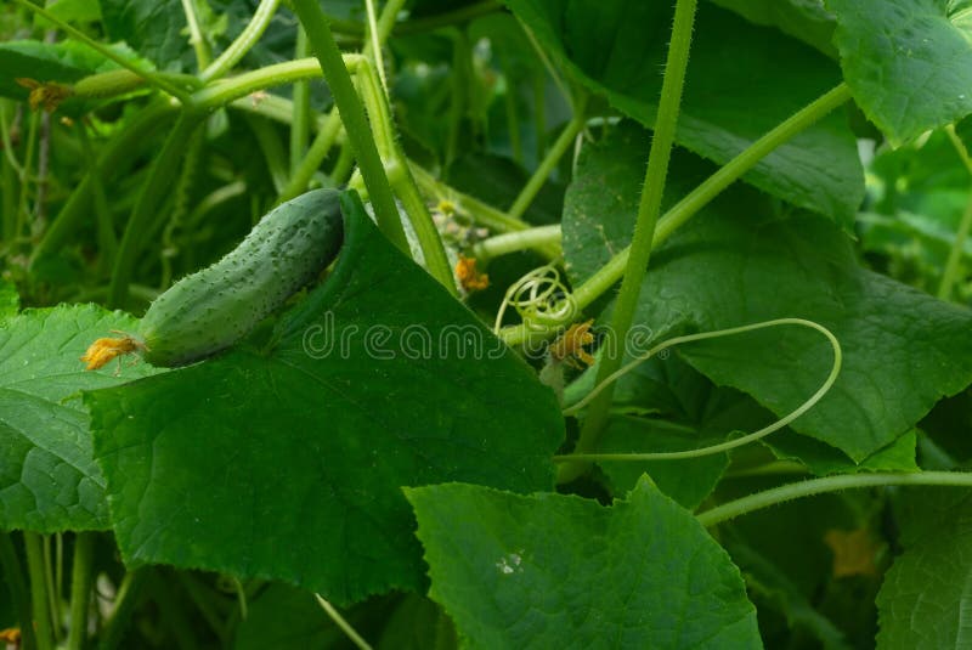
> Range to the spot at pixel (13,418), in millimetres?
505 mm
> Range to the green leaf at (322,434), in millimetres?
474 mm
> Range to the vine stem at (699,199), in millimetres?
581 mm
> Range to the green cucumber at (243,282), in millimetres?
504 mm
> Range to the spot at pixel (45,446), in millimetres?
500 mm
